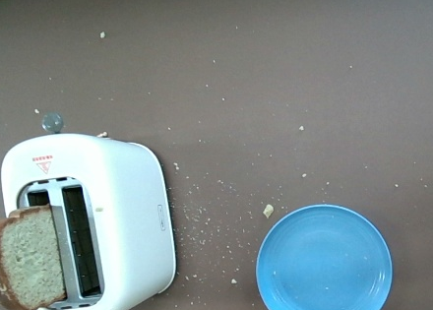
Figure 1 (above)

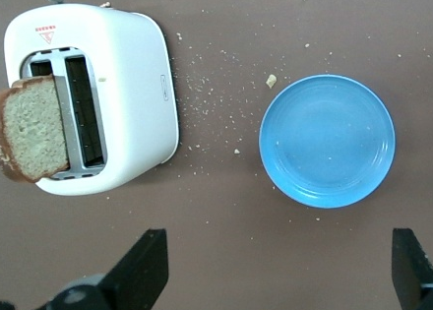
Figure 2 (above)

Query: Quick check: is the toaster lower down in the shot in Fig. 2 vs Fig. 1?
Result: no
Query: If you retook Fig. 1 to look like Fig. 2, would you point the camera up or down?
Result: down
